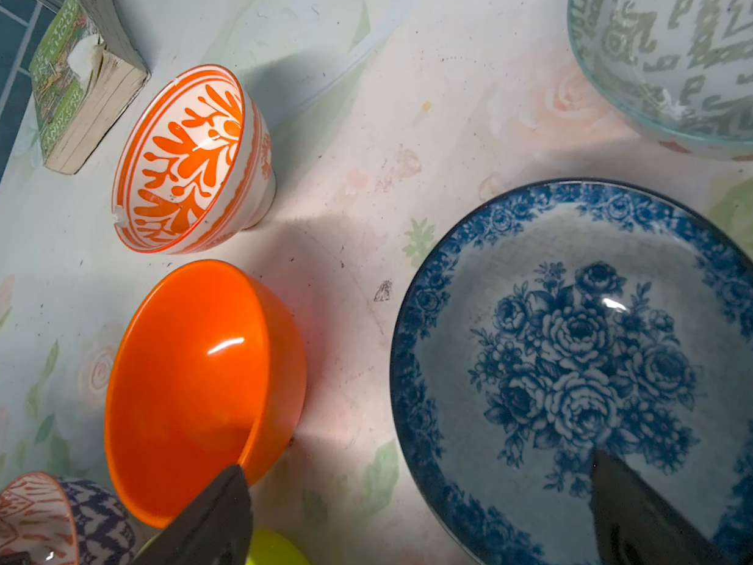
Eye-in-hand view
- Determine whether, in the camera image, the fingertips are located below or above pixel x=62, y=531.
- above
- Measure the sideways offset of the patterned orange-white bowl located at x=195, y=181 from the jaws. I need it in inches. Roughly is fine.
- 6in left
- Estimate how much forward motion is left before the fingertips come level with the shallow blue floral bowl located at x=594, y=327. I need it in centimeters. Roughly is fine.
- 7cm
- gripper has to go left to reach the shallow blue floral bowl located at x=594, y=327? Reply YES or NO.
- NO
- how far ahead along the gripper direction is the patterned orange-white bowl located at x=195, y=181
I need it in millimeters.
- 205mm
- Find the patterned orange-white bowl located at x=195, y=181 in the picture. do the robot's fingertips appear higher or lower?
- lower
